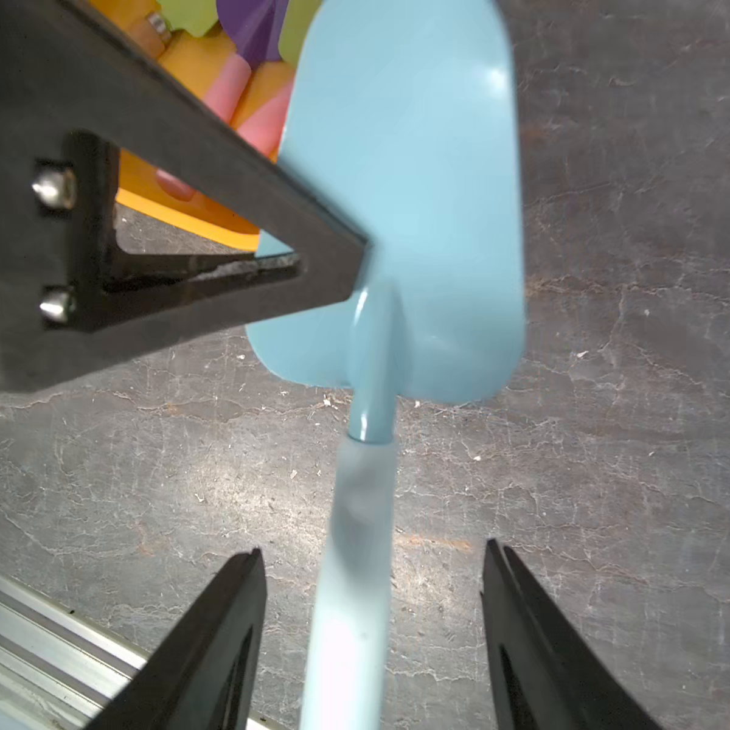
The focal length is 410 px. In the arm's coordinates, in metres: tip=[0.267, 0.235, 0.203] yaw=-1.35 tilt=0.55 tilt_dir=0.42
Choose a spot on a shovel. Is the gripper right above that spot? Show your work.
Shovel: pixel (401, 125)
Going straight down, the gripper lands at: (376, 558)
Offset right in the image ≈ 0.008 m
Offset up in the image ≈ 0.098 m
Image right, in the arm's axes = (cos(yaw), sin(yaw)) = (cos(-1.35), sin(-1.35)) = (0.219, -0.976)
Image up, in the arm's axes = (-sin(yaw), cos(yaw)) = (0.976, 0.219)
Move = offset right × image right + offset up × image up = 0.008 × (0.219, -0.976) + 0.098 × (0.976, 0.219) = (0.097, 0.014) m
Target = tip + move = (0.267, 0.235) + (0.097, 0.014) = (0.364, 0.249) m
Length of the move = √(0.097² + 0.014²) = 0.098 m
Lined up (within 0.02 m)? 0.098 ≥ 0.02, so no
